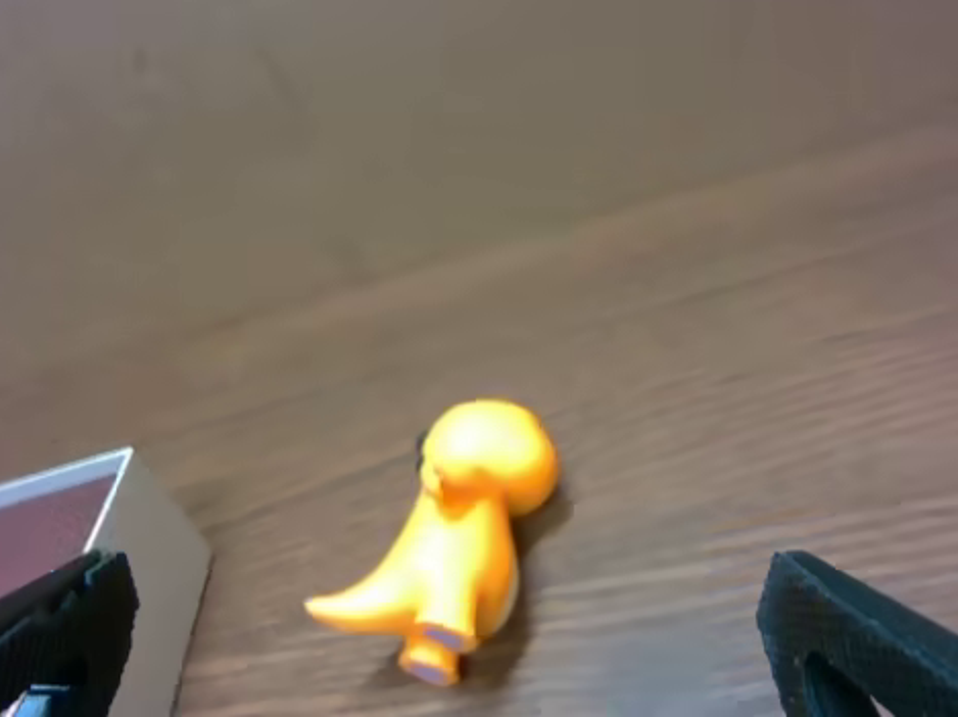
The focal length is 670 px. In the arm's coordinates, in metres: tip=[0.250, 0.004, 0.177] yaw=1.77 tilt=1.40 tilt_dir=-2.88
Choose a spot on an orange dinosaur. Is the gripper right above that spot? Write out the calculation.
Orange dinosaur: pixel (448, 544)
Spot straight below the gripper: below the picture
Offset right in the picture ≈ -0.039 m
Offset up in the picture ≈ 0.122 m
Picture right, in the arm's axes = (cos(yaw), sin(yaw)) = (cos(1.77), sin(1.77)) = (-0.198, 0.980)
Picture up, in the arm's axes = (-sin(yaw), cos(yaw)) = (-0.980, -0.198)
Move = offset right · picture right + offset up · picture up = -0.039 · (-0.198, 0.980) + 0.122 · (-0.980, -0.198) = (-0.112, -0.062) m
Target = tip + move = (0.250, 0.004) + (-0.112, -0.062) = (0.138, -0.058) m
Distance to move = √((-0.112)² + (-0.062)²) = 0.128 m
Lined up (within 0.02 m)? 0.128 ≥ 0.02, so no
